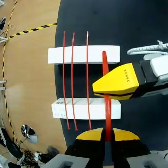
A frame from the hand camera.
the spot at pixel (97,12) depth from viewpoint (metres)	0.453
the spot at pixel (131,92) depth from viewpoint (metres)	0.110
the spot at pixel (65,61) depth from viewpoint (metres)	0.396
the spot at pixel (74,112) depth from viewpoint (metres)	0.412
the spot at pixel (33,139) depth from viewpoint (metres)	1.554
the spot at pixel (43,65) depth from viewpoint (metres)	1.361
